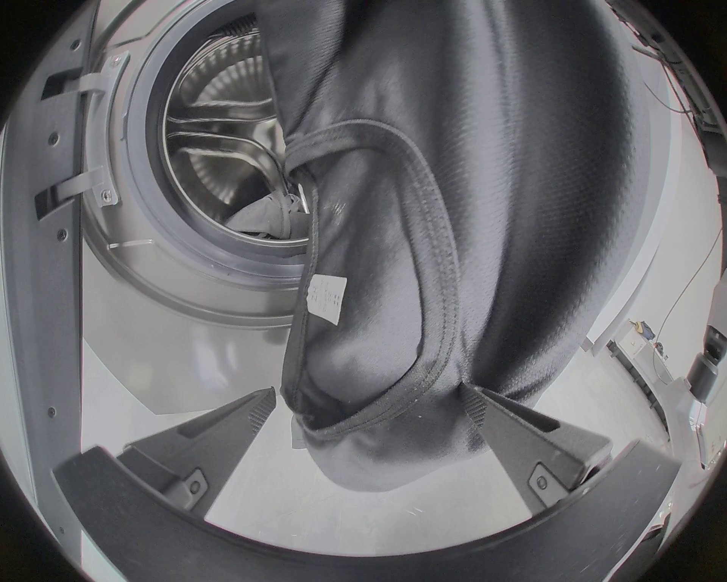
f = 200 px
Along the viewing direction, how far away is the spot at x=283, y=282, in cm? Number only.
22.1
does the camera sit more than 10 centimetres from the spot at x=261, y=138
Yes
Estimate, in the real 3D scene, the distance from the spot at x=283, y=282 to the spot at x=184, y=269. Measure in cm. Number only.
10.8
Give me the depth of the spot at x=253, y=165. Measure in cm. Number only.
34.2
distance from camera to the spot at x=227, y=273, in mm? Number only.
180
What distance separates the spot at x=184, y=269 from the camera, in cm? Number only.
15.4
